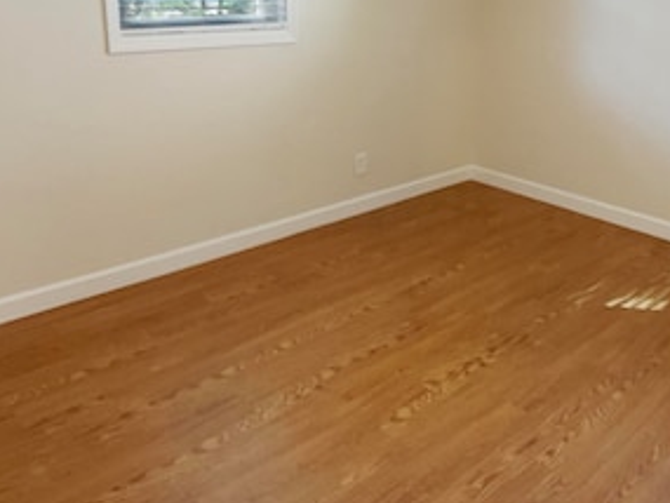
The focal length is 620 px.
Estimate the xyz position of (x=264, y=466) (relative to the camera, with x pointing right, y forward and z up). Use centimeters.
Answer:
(-21, 200, -61)

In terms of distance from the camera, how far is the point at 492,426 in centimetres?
218

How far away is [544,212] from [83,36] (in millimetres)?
2833

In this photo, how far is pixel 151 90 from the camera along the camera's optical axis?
8.89ft

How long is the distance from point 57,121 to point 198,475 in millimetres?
1487

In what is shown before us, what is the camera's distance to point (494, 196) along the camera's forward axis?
4.16 metres

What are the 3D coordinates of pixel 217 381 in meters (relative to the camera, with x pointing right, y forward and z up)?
(-0.42, 2.35, -0.44)

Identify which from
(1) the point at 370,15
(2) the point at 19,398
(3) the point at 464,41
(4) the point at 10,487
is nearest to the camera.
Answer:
(4) the point at 10,487

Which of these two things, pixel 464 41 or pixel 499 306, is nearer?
pixel 499 306

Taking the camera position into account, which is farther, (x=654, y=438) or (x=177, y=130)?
(x=177, y=130)

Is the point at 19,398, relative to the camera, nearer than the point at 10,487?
No

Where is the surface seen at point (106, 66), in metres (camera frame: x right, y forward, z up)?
(-0.97, 2.54, 0.79)

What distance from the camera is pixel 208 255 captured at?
321 cm

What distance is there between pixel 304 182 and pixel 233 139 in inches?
21.5

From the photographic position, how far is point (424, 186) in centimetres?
417

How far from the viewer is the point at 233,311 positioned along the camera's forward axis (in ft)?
9.16

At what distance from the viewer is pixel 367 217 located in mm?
3793

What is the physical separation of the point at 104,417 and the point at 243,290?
3.03ft

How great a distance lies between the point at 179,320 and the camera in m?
2.71

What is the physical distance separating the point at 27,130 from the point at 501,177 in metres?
3.02

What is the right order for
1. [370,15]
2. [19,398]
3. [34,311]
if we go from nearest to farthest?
1. [19,398]
2. [34,311]
3. [370,15]

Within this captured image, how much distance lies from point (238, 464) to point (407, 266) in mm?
1476

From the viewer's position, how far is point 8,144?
94.7 inches
